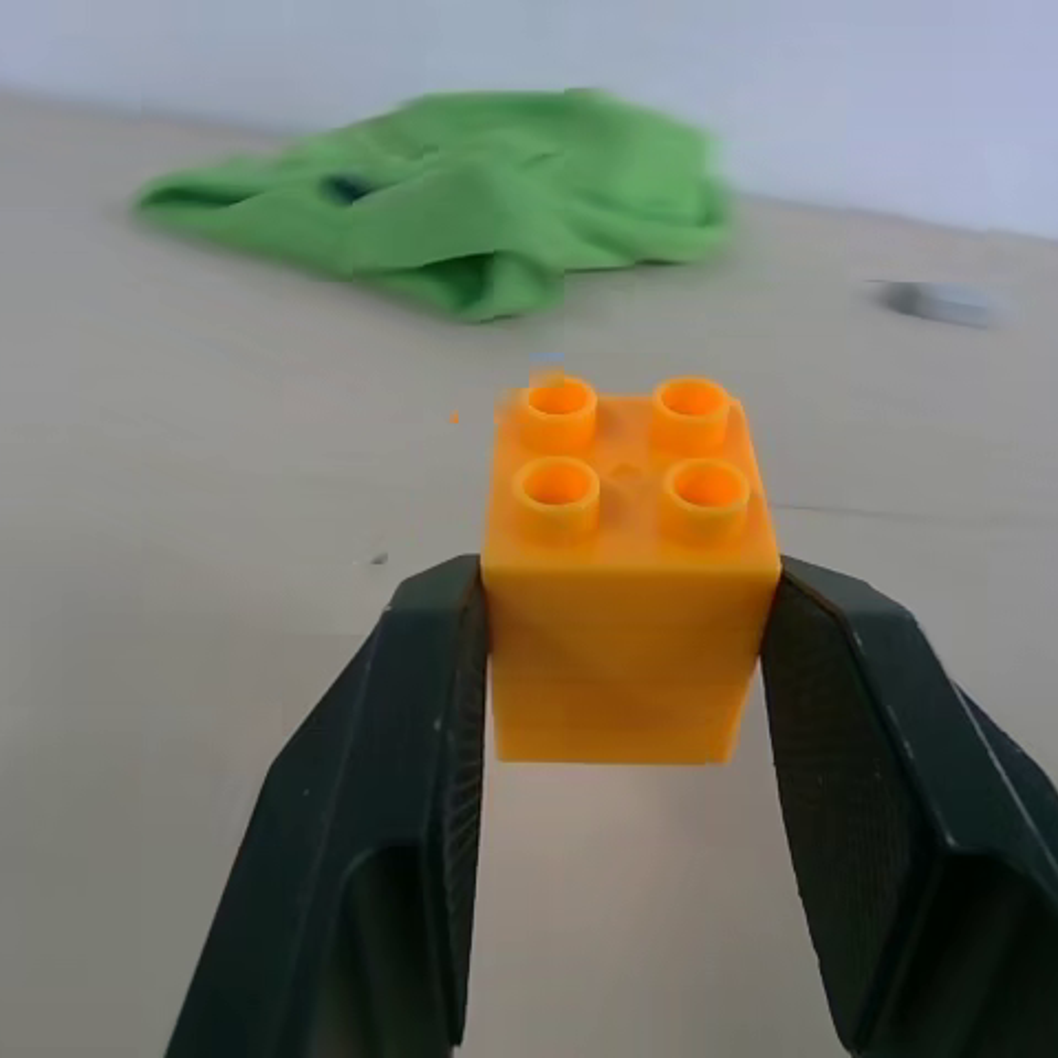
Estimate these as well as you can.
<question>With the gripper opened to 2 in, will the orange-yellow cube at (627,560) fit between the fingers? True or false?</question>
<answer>True</answer>
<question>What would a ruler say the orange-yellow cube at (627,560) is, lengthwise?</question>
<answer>Approximately 1.8 in</answer>
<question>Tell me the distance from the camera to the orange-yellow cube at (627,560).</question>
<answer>Approximately 3.5 in</answer>
